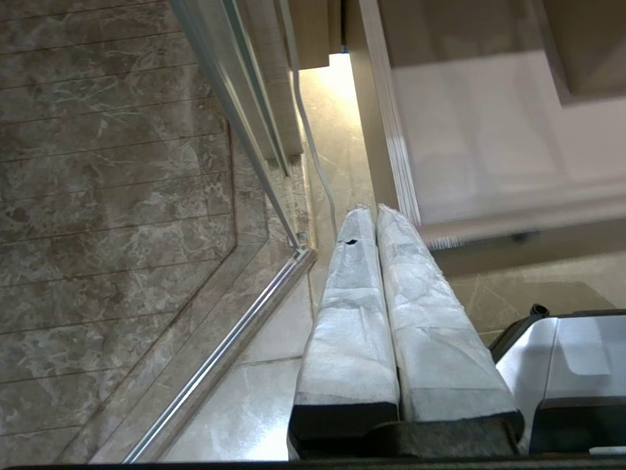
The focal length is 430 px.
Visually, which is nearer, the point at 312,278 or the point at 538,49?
the point at 538,49

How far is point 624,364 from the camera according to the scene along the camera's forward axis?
1.484ft

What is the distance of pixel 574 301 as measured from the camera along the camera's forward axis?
714mm

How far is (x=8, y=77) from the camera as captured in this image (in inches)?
34.59

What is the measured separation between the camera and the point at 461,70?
54.4cm

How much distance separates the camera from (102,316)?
719 mm

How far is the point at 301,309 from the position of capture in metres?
0.741

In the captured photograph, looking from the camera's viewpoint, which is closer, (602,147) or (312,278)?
(602,147)

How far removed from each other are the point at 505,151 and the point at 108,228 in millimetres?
662

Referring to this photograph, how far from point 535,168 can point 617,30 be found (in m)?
0.160

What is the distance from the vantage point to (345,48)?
1.886 ft

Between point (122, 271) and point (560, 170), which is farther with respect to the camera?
point (122, 271)

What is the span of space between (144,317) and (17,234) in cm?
28.9

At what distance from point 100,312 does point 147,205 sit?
0.656 ft

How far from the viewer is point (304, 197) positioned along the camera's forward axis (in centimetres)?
76.8

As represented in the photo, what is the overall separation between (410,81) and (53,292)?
2.193ft

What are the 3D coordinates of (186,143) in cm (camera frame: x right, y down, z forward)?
(-24.3, -17.1, 81.9)

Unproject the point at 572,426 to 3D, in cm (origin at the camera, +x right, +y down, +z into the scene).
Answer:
(28.4, 21.0, 44.3)

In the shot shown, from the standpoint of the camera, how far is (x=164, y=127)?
83.0cm

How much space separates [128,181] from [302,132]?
337 millimetres

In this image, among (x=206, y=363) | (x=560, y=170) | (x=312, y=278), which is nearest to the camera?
(x=560, y=170)

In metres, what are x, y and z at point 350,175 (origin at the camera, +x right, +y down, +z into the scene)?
(0.069, -0.111, 0.808)

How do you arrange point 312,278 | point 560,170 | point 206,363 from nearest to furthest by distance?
point 560,170
point 206,363
point 312,278
